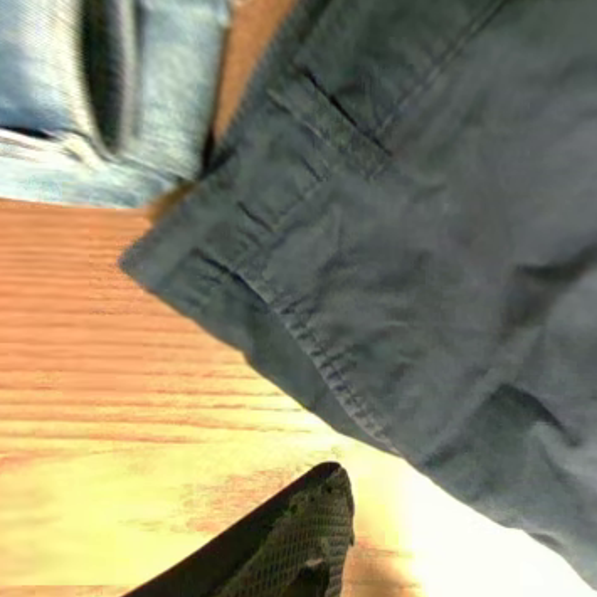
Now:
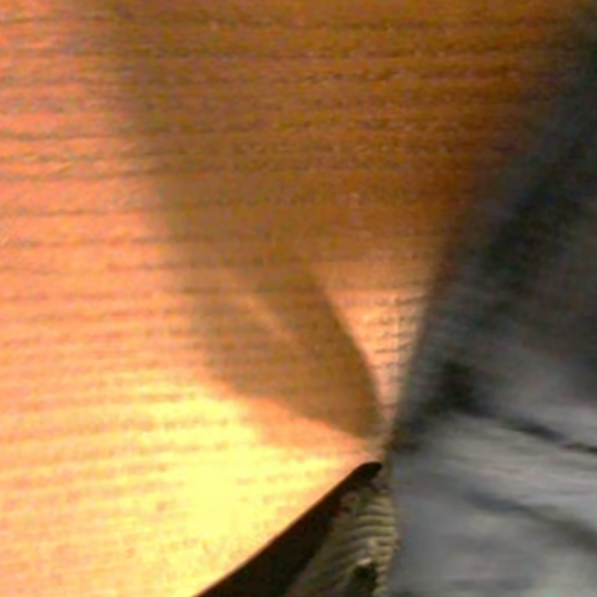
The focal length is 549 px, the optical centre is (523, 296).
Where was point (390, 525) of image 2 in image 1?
on the gripper
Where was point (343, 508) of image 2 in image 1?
on the gripper
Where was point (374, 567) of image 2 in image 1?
on the gripper
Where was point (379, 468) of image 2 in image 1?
on the gripper
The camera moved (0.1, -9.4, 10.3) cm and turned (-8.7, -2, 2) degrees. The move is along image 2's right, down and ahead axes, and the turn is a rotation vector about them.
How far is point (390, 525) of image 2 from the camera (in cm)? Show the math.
Match in image 1: it moves with the camera, so can't triangulate
Depth by eye ~ 9.4 cm
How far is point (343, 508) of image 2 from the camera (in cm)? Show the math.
Match in image 1: it moves with the camera, so can't triangulate
Depth by eye ~ 7.4 cm
